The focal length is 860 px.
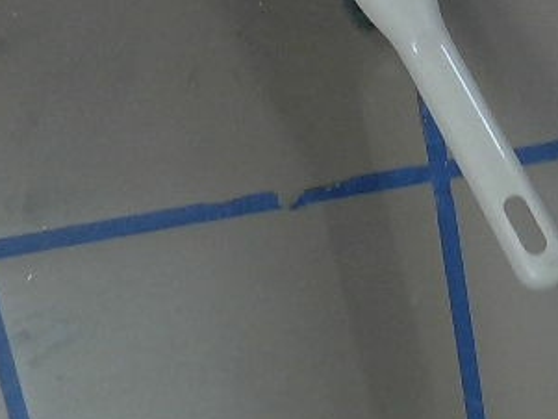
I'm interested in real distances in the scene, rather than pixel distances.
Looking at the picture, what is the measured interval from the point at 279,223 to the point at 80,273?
0.341 feet

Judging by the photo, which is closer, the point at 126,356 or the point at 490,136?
the point at 490,136

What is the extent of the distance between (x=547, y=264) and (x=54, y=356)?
257 millimetres

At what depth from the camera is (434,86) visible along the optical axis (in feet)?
1.214

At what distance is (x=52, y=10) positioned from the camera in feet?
1.425

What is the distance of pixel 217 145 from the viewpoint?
1.444 ft

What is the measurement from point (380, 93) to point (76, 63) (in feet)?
0.488

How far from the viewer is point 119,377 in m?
0.456

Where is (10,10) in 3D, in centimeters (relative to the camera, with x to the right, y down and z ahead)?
(-12.7, -9.4, 43.5)

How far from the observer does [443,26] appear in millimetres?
372

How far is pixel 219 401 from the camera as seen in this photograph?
0.456 metres

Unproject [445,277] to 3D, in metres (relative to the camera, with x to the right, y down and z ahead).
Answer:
(0.088, 0.035, 0.446)

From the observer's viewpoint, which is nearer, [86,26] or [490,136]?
[490,136]

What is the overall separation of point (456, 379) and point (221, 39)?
21.4 centimetres

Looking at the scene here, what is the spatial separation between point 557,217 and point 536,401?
102 millimetres

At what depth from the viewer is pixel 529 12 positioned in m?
0.429

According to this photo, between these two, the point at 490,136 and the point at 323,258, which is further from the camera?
the point at 323,258

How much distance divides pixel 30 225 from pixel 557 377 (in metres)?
0.288

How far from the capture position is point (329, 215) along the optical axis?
44.3cm

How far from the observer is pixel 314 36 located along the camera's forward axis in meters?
0.433

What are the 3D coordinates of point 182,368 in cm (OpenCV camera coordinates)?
(-5.1, 8.4, 45.4)
